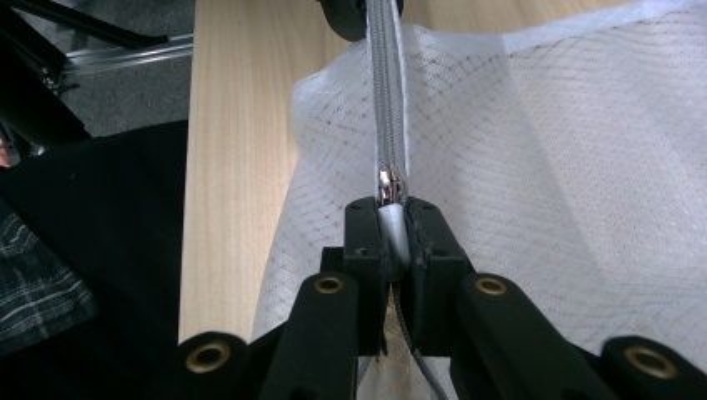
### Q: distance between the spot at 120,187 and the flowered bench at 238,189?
I don't see the flowered bench anywhere in the frame.

### Judging by depth only, is the spot at 204,54 nearer to the viewer than the zipper at 384,92? Reply YES or NO.
NO.

### In this photo, does the spot at 437,184 lie less than 9 centimetres from the point the shot was taken from? Reply YES or NO.
NO.

